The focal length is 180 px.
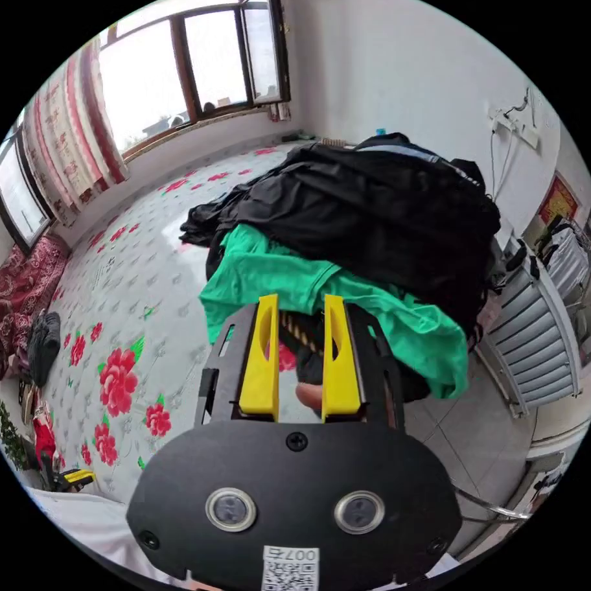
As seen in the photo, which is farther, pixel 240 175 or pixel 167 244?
pixel 240 175

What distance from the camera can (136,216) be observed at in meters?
0.953

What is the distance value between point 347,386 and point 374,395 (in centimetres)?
1.2

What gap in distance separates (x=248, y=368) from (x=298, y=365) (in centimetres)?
31.6

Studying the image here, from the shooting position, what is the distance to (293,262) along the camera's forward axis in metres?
0.365

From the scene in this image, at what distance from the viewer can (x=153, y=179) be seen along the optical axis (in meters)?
1.264

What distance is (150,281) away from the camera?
0.559 metres

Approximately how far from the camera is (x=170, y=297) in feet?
1.660

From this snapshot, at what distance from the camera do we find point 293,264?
365 mm

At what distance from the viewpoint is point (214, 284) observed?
0.440 meters

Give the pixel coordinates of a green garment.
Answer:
(367,306)

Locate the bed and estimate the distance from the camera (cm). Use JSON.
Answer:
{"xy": [127, 288], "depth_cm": 55.6}

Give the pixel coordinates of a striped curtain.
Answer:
(75, 146)

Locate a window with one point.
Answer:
[192,67]

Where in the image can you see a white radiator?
[536, 334]

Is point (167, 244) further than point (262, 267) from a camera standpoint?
Yes

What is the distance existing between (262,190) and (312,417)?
21.48 inches

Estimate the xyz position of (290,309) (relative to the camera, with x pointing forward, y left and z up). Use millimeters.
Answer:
(373, 10, -29)

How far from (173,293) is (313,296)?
1.539 feet

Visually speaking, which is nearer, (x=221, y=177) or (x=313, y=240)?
(x=313, y=240)

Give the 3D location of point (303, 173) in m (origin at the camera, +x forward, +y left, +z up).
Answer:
(0.369, -0.020, 0.284)

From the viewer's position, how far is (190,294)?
507mm
